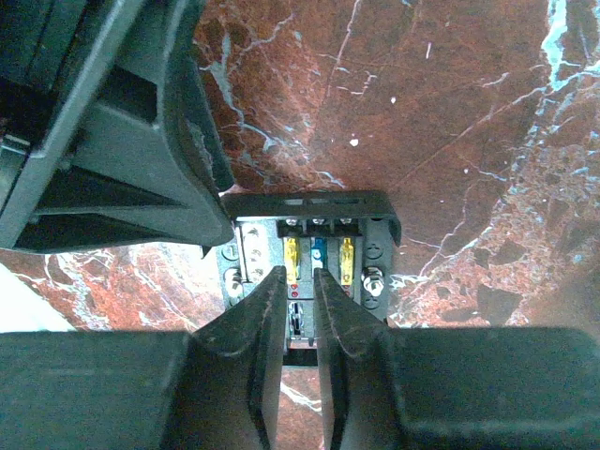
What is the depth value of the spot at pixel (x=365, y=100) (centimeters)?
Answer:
16.3 centimeters
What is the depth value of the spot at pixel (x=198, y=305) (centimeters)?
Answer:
21.5 centimeters
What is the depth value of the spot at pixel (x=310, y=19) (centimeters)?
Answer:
15.1 centimeters
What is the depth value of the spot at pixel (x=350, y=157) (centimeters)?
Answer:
17.3 centimeters
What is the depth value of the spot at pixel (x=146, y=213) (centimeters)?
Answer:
12.8 centimeters
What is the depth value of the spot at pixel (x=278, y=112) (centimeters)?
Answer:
16.7 centimeters
